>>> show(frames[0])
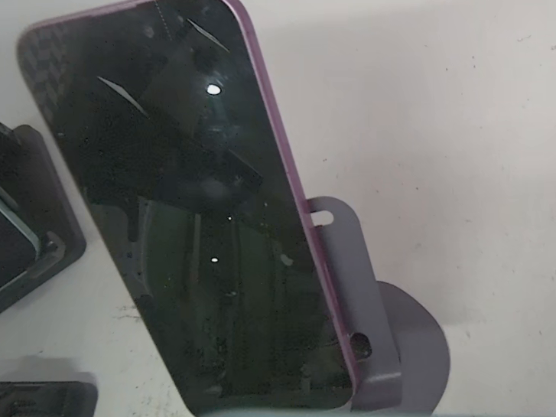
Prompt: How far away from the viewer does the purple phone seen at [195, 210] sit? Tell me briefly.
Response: 17.8cm.

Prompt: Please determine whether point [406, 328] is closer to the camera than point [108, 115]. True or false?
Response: False.

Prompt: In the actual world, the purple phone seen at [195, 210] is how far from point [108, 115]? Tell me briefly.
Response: roughly 3.6cm

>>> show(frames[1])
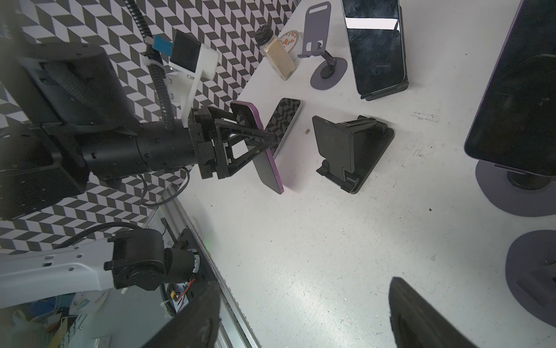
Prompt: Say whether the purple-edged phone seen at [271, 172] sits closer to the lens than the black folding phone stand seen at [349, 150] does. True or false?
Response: False.

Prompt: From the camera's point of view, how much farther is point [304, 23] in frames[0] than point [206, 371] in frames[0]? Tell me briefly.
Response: Roughly 17.5cm.

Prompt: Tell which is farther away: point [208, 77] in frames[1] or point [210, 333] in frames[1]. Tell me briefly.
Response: Point [208, 77] in frames[1].

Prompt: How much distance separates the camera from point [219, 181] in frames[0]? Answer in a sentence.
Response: It's 17.2cm away.

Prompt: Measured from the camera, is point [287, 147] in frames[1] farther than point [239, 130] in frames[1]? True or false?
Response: True.

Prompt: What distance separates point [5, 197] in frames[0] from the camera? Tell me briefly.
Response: Depth: 31.4cm.

